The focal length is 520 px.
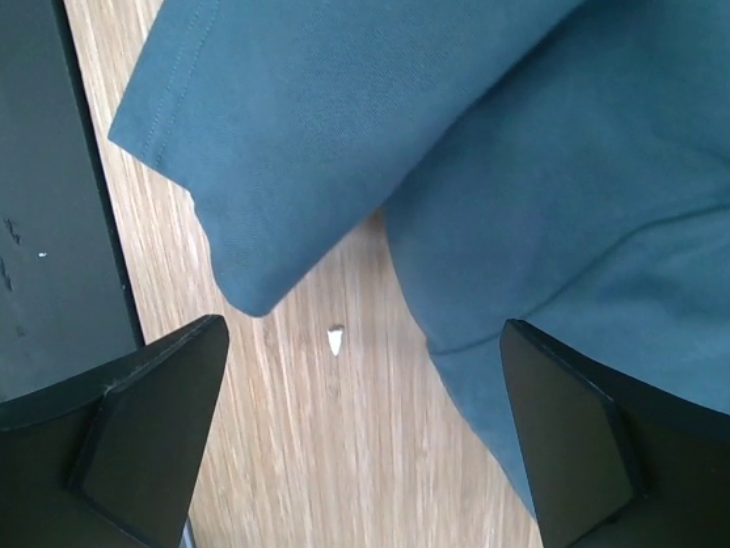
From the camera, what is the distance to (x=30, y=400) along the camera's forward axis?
0.282ft

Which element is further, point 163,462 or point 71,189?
point 71,189

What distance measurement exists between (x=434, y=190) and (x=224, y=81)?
0.082 m

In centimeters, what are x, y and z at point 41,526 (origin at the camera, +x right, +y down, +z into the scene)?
(-4.4, 3.4, 6.9)

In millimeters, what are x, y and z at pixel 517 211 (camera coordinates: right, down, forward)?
(51, -21, 171)

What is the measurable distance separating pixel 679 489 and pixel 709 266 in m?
0.139

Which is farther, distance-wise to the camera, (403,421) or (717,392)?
(403,421)

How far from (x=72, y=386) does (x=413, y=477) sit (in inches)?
7.63

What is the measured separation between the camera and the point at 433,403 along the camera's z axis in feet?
0.767

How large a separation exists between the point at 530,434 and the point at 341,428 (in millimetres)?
137

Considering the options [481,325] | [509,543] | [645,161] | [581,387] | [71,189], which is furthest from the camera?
[509,543]

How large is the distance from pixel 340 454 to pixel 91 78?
7.84 inches

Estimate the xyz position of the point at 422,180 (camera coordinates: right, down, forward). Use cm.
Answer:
(2.0, -3.2, 17.6)

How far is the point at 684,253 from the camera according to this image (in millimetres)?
176

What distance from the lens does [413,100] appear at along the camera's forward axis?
13.9 centimetres

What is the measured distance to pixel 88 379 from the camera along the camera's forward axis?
9.7 centimetres

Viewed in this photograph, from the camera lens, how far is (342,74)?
0.146 m

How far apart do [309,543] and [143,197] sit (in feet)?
0.664

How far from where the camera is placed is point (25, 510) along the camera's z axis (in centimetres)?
6.6

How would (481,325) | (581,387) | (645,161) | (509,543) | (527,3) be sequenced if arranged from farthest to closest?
(509,543) → (481,325) → (645,161) → (527,3) → (581,387)

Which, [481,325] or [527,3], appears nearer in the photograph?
[527,3]

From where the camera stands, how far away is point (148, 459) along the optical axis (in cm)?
10.1

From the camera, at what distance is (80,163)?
8.42 inches
